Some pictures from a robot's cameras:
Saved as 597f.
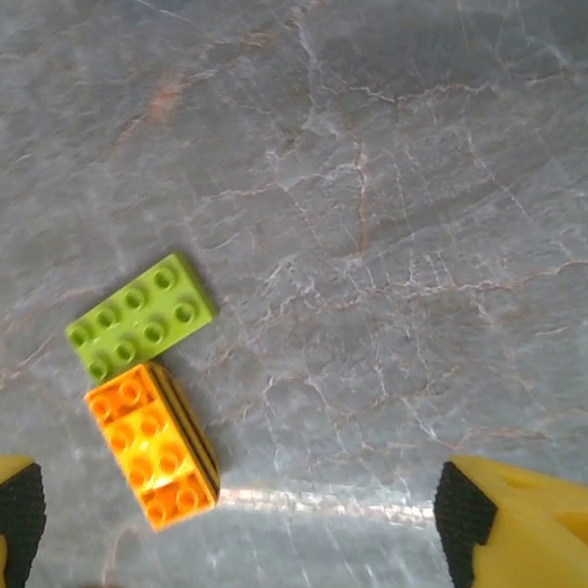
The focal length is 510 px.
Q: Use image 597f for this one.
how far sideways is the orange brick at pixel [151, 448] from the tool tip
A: Left by 0.035 meters.
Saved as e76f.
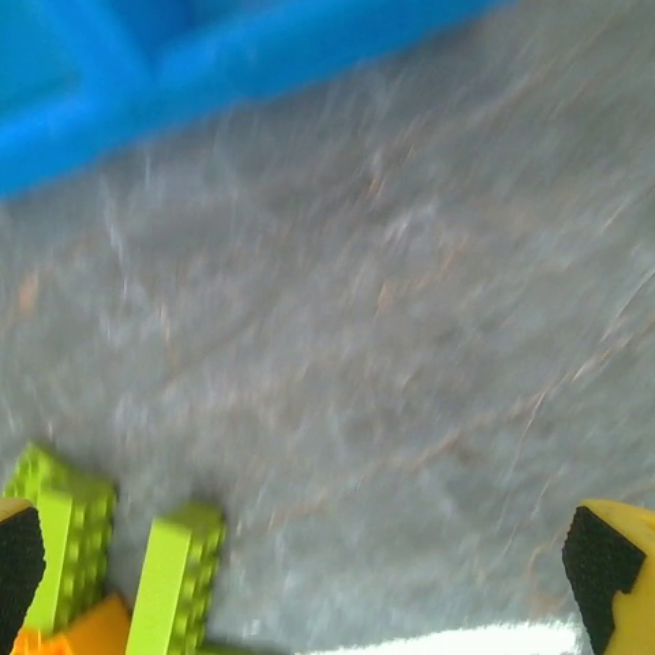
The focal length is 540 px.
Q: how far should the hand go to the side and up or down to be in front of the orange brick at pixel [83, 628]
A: Left by 0.100 meters; down by 0.160 meters.
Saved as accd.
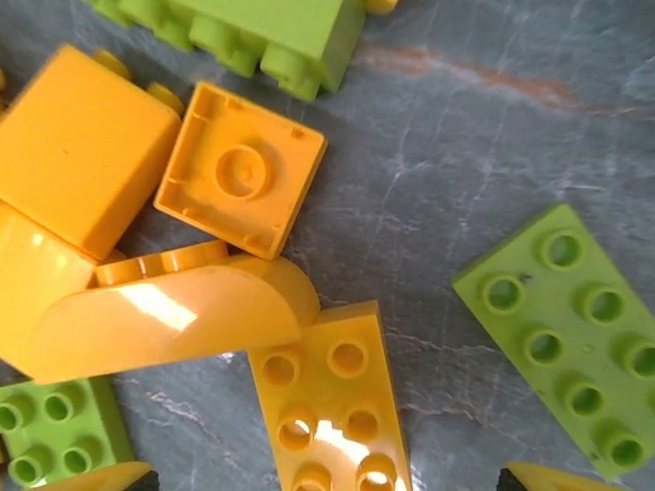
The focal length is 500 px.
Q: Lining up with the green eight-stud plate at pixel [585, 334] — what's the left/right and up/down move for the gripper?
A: Right by 0.061 meters; up by 0.014 meters.
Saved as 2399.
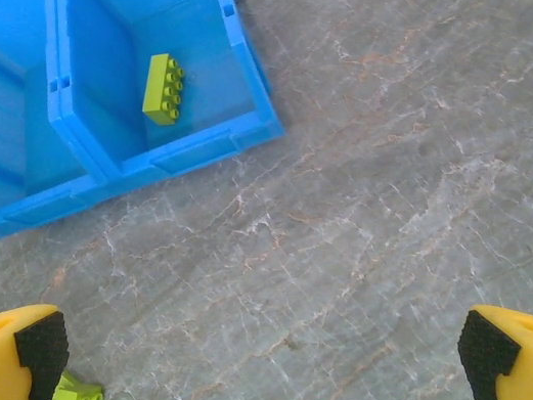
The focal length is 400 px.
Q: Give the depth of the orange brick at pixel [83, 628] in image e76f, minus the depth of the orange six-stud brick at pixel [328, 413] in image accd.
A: 0.126 meters.
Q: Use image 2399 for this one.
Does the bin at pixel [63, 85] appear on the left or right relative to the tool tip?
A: Left.
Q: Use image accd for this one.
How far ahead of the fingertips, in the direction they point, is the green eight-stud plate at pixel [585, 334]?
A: About 0.032 meters.
